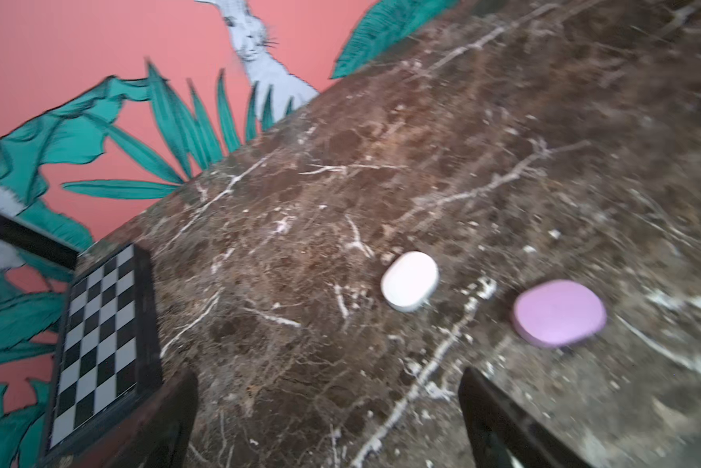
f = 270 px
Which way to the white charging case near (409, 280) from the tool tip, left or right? Right.
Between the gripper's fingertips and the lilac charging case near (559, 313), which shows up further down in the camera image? The gripper's fingertips are further down in the camera image.
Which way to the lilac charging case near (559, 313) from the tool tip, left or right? Right.
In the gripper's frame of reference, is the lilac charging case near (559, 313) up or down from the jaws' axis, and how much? Shift 2.6 inches down.
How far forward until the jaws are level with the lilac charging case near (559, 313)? That'd be 3.9 inches.
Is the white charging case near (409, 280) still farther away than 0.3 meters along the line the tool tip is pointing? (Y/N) N
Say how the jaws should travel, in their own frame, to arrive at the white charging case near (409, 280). Move the gripper 3.4 inches right, 2.8 inches down and 5.9 inches forward.
